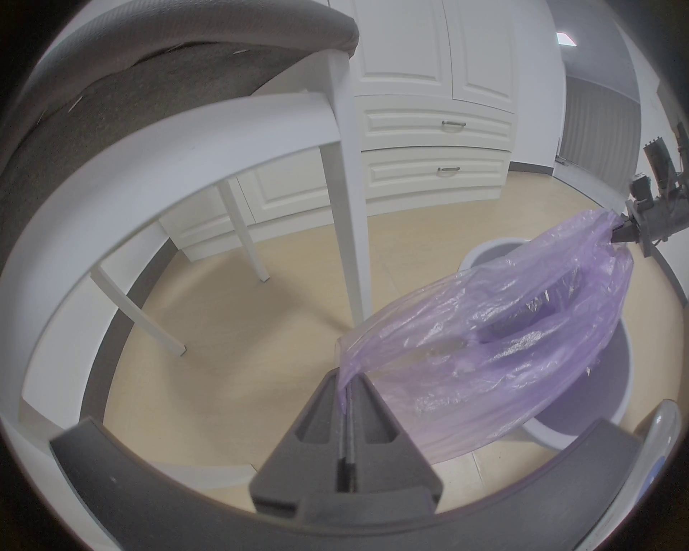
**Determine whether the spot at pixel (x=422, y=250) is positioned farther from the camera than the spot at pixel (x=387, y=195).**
No.

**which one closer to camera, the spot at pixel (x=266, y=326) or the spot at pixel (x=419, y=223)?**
The spot at pixel (x=266, y=326).

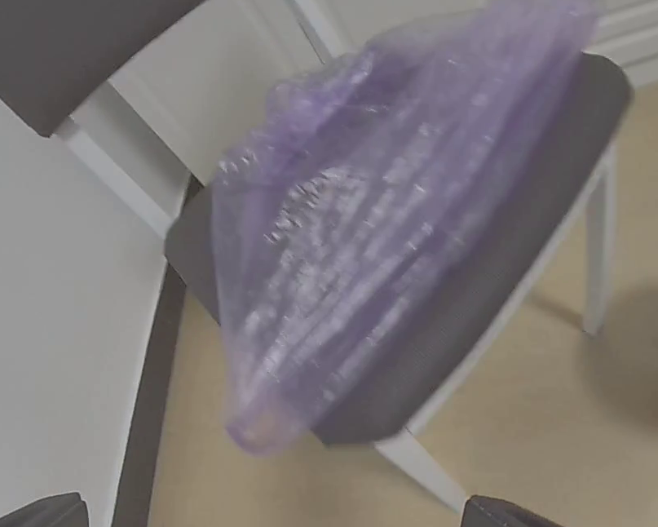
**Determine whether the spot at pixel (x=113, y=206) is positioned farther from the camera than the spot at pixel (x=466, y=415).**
Yes.

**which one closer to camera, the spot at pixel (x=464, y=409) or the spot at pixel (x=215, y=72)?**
The spot at pixel (x=464, y=409).

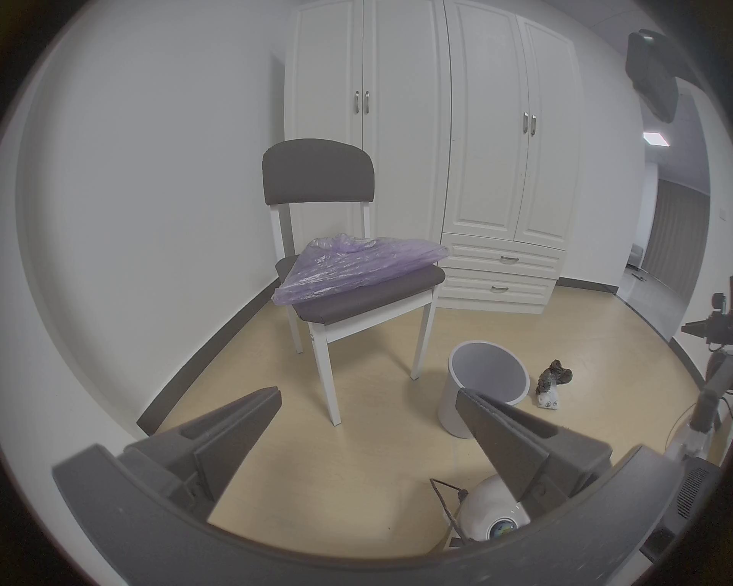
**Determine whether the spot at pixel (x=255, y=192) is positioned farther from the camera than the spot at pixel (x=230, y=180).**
Yes.

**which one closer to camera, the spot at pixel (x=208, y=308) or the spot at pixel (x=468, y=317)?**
The spot at pixel (x=208, y=308).

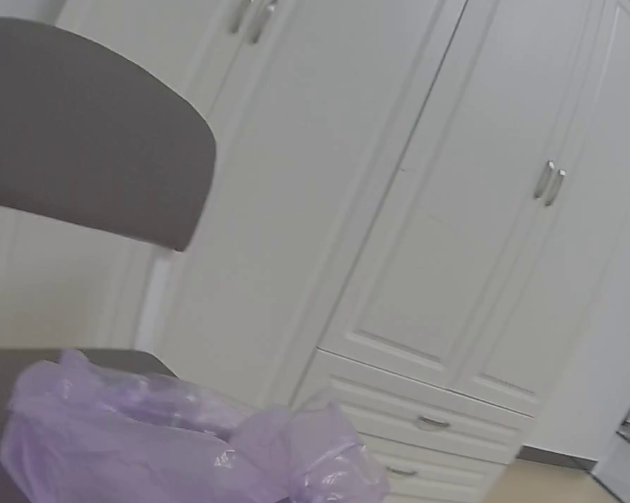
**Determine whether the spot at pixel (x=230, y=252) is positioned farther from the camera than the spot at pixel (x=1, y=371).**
Yes.

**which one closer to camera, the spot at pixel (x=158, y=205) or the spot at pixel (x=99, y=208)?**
The spot at pixel (x=99, y=208).

